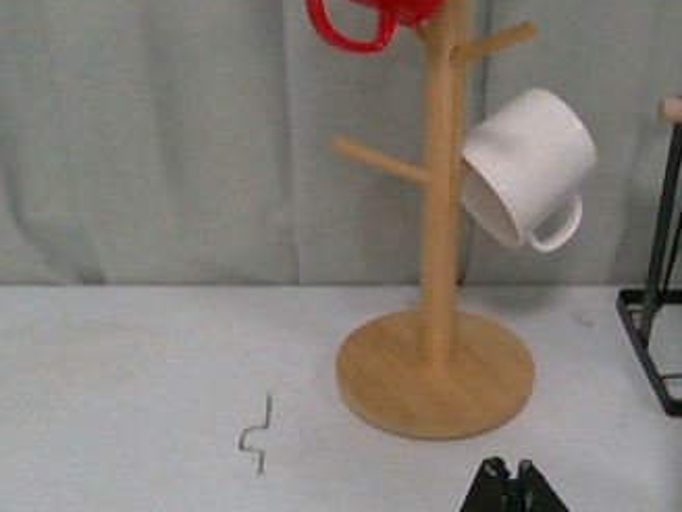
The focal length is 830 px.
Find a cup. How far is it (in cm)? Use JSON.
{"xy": [529, 159], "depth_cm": 46.3}
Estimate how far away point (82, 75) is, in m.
0.508
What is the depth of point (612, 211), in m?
0.594
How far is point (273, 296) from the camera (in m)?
0.623
